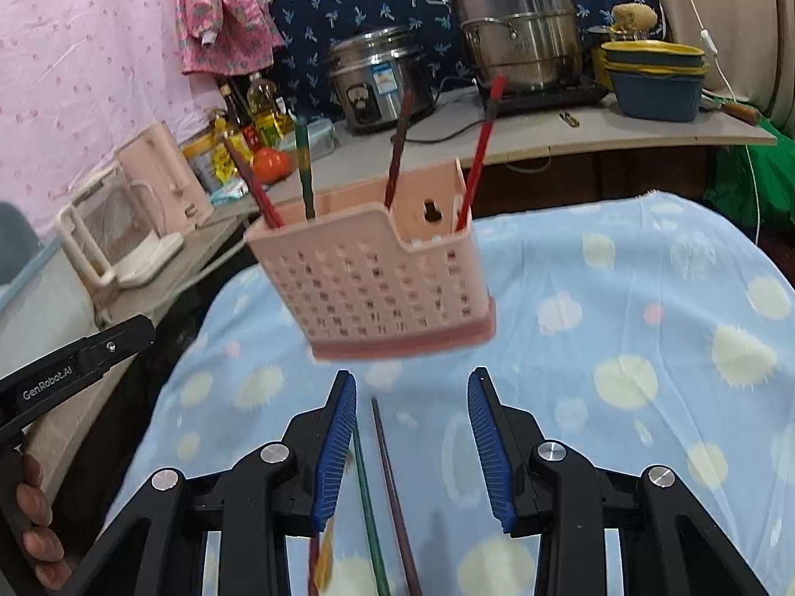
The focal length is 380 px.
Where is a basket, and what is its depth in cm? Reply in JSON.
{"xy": [373, 282], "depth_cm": 29.4}
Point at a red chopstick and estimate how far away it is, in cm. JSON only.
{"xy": [498, 85], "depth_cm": 24.6}
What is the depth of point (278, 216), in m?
0.34
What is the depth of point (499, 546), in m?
0.19
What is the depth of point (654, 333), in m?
0.26
